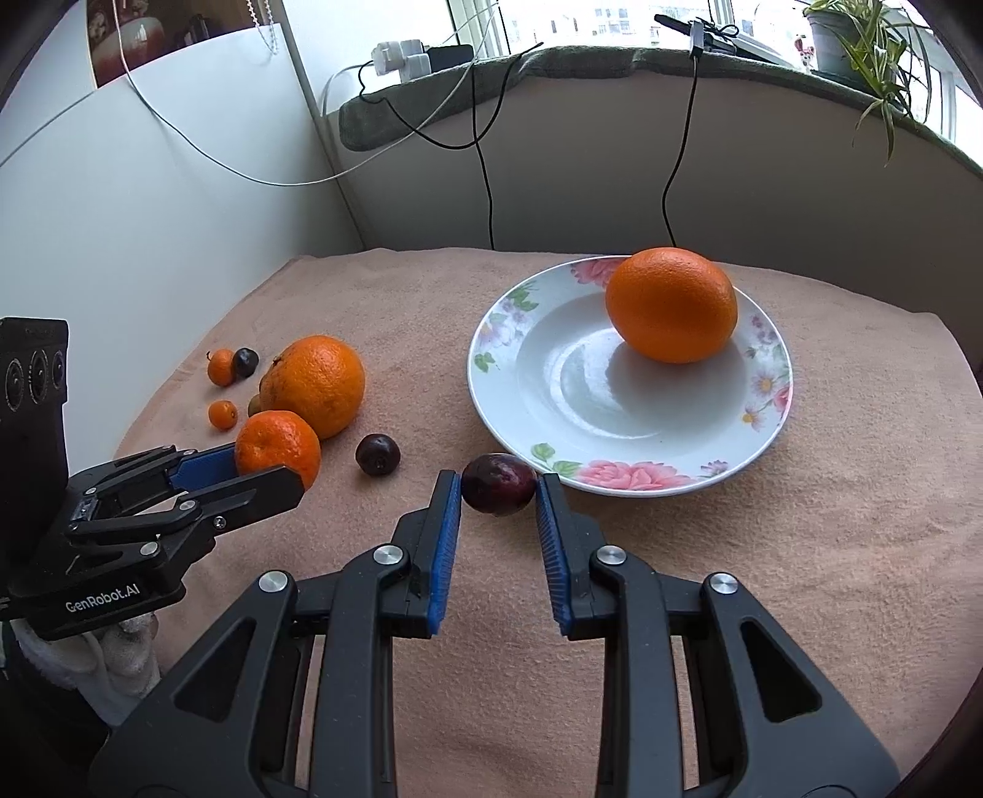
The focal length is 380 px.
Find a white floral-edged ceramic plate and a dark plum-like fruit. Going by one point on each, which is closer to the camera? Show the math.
White floral-edged ceramic plate: pixel (619, 422), depth ≈ 18.8 cm
Dark plum-like fruit: pixel (496, 483), depth ≈ 11.5 cm
Depths: 11.5 < 18.8
Closer to the camera: dark plum-like fruit
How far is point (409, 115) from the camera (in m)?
0.387
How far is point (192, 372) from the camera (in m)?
0.335
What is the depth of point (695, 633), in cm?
6.1
